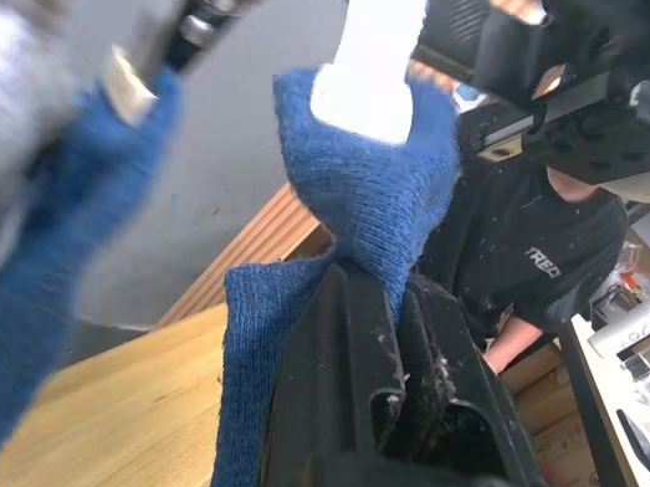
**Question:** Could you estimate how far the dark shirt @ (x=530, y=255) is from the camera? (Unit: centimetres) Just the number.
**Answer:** 96.0

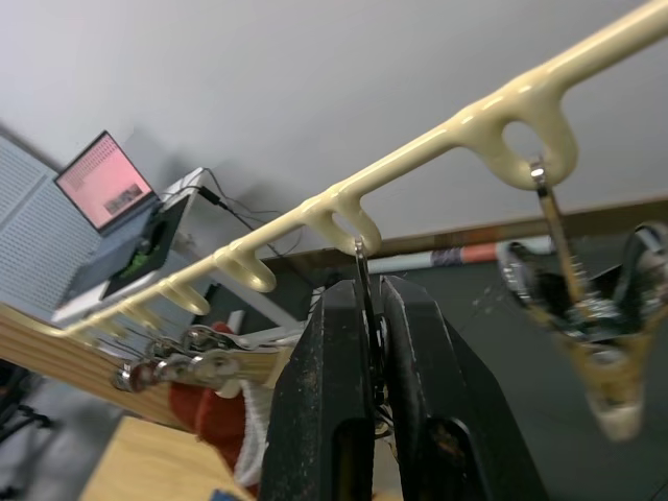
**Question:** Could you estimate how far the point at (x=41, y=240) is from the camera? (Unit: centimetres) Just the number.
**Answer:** 137.2

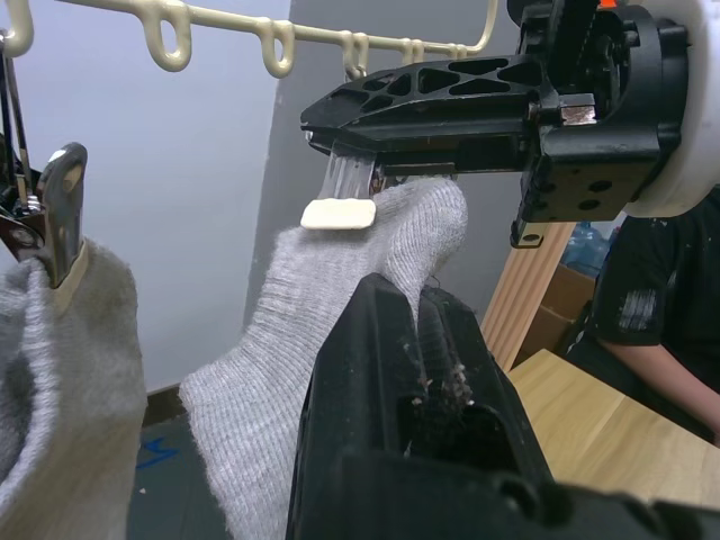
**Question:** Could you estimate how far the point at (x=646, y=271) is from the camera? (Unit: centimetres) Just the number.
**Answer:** 84.8

